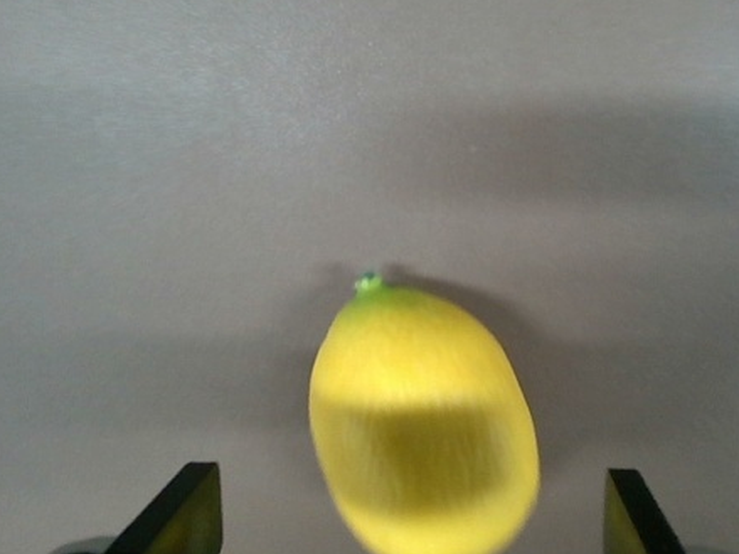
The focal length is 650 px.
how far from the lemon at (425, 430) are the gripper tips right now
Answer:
approx. 2.2 centimetres
